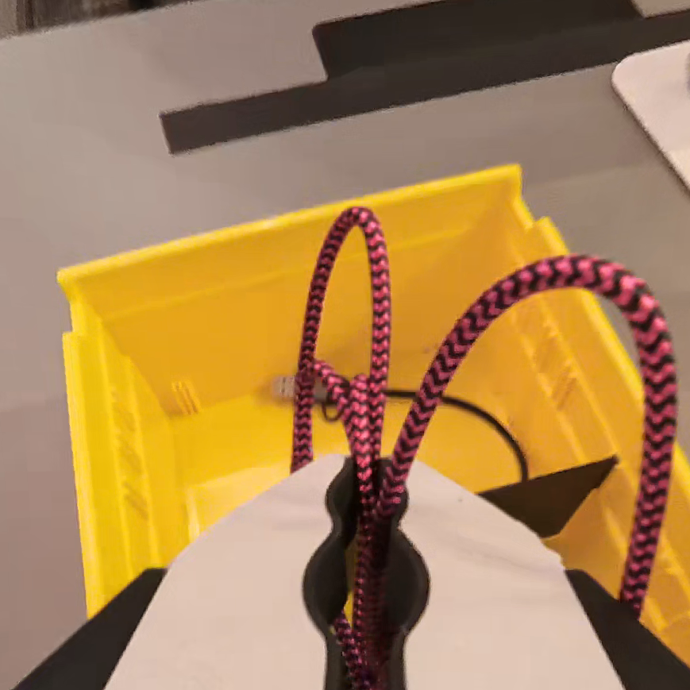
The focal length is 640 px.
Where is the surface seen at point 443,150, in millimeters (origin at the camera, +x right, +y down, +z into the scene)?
(71, -125, 499)

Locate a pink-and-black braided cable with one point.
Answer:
(654, 341)

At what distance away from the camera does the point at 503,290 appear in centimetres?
9.6

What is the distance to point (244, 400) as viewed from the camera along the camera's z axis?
373 millimetres

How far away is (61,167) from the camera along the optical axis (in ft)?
1.698

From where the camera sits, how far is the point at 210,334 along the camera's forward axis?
340 millimetres

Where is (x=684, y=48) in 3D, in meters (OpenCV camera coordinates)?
(0.256, -0.207, 0.544)

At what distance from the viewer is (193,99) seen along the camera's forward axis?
55.6cm

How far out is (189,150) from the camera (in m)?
0.519

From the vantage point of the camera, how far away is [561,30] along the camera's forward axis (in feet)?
1.893

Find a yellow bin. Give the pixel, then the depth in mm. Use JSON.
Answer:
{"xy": [283, 236], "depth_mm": 313}

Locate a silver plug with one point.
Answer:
(283, 386)

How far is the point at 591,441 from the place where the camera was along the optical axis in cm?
27.2
